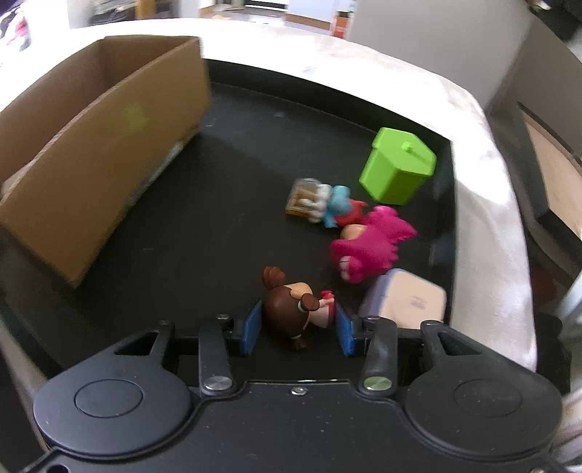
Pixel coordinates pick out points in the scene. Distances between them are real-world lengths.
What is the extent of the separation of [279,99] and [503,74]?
5.198ft

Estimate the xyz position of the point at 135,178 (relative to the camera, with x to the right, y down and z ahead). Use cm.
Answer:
(-11.6, -4.3, 16.4)

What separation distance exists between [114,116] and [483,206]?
0.353 metres

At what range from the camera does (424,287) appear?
0.149 m

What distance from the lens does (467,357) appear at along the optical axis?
0.060m

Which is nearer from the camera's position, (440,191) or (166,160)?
(166,160)

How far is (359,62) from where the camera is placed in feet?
1.484

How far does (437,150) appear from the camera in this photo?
26.9 cm

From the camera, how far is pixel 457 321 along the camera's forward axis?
179 mm

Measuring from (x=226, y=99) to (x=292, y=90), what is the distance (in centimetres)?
7.8

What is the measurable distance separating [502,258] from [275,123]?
0.276 m

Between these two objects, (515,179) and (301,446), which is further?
(515,179)

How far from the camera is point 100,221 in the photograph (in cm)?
14.2

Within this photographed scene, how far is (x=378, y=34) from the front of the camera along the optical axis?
1129 millimetres

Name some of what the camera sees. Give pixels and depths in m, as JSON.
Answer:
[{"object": "white cube", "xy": [407, 300], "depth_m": 0.144}, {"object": "black tray", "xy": [182, 226], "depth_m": 0.189}, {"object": "green hexagonal box", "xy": [398, 166], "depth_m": 0.193}, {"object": "pink toy", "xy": [371, 244], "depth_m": 0.173}]

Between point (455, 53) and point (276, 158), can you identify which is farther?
point (455, 53)

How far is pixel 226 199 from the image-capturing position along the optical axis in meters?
0.208

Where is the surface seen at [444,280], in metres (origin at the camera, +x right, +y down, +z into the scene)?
(0.107, 0.030, 0.177)
